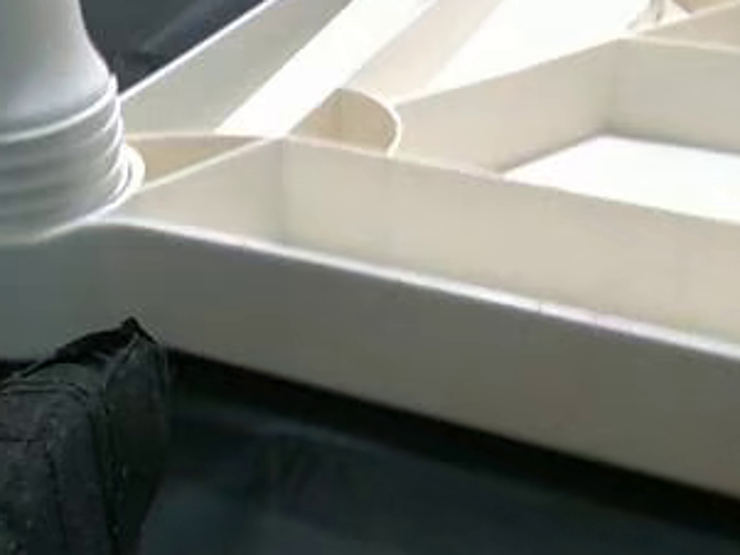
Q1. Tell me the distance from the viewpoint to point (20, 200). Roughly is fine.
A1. 20 cm

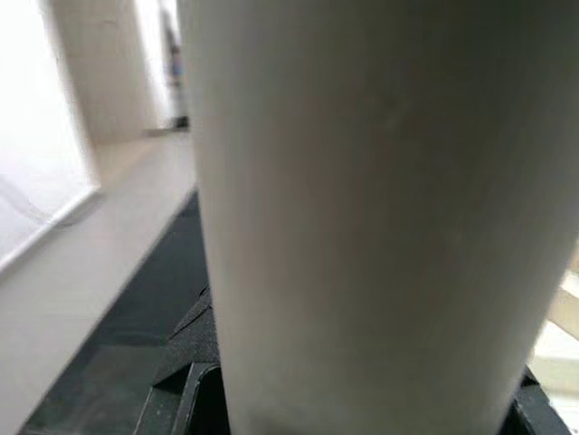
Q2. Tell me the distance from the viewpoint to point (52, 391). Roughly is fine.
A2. 29 cm

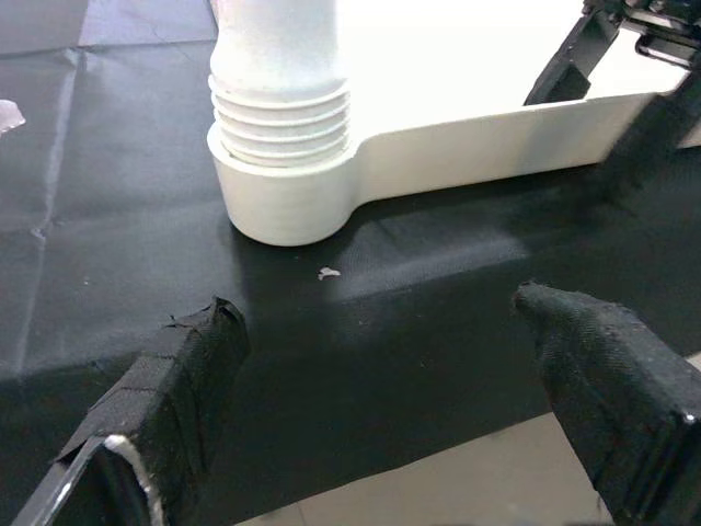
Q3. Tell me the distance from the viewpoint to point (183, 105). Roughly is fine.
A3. 26 cm

